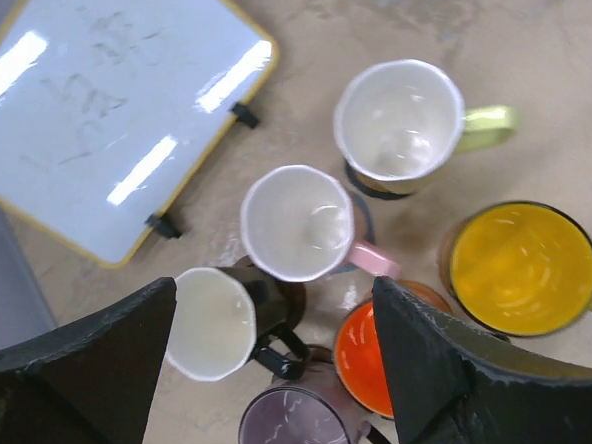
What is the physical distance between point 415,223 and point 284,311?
14.4 cm

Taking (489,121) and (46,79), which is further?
(46,79)

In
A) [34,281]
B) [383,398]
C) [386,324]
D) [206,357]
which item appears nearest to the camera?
[386,324]

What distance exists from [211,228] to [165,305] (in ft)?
0.97

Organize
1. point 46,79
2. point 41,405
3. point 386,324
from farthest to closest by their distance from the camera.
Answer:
point 46,79 > point 386,324 > point 41,405

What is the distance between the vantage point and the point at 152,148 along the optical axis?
0.39 m

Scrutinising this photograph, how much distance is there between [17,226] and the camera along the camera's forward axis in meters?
0.52

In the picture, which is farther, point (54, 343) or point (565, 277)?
point (565, 277)

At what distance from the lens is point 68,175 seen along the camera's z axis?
391 mm

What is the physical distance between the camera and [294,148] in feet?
1.32

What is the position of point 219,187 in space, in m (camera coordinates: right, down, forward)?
(-0.084, -0.038, 0.427)

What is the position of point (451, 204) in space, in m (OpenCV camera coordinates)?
(0.140, -0.016, 0.351)

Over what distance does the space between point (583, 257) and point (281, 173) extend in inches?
7.99

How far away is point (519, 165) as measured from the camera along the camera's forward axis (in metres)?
0.34

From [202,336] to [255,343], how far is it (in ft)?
0.23

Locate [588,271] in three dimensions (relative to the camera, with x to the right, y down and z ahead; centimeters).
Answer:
(18.0, 3.1, 23.8)

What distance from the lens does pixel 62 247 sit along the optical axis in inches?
19.42

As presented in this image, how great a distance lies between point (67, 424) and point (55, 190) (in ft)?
1.26

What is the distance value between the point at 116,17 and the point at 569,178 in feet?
1.40

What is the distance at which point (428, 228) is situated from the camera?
0.36 meters

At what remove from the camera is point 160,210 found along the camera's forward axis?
0.41 metres

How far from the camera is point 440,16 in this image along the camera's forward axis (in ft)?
1.19

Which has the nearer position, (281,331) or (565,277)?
(565,277)
